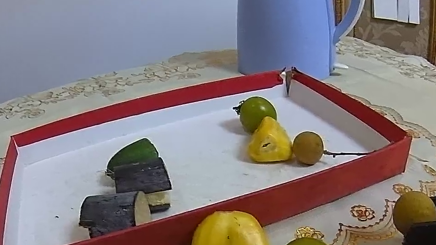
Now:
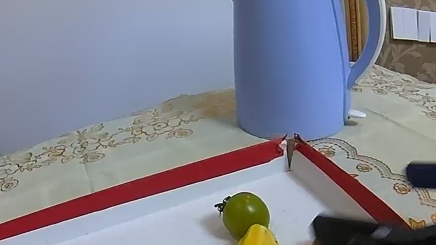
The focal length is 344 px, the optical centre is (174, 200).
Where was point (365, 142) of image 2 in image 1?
[349, 86]
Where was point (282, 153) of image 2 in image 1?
[282, 81]
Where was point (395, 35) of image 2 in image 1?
[376, 14]
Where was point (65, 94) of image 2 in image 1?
[64, 59]
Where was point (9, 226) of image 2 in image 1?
[56, 126]
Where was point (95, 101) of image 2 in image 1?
[92, 66]
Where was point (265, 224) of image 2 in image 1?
[274, 118]
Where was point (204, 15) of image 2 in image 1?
out of view
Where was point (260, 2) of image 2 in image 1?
out of view
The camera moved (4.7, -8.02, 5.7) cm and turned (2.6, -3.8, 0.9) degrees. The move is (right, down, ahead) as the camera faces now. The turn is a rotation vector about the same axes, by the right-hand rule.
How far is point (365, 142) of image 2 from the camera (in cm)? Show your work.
Same point in image 1: (349, 86)
Lens distortion: too large to triangulate
Depth by eye ≈ 36.8 cm
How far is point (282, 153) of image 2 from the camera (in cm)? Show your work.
Same point in image 1: (282, 81)
Lens distortion: too large to triangulate
Depth by eye ≈ 31.7 cm
